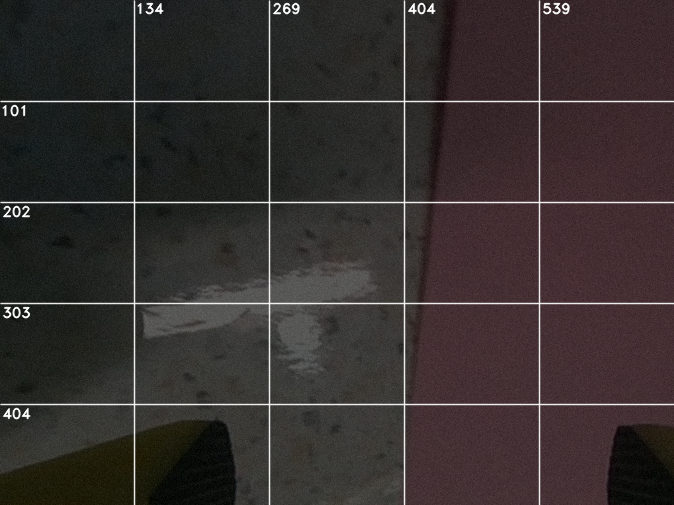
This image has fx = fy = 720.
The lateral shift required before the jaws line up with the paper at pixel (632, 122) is 45 millimetres to the right.
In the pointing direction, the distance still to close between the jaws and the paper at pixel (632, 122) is 78 millimetres.
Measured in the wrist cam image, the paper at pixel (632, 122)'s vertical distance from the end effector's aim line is 16 millimetres up.
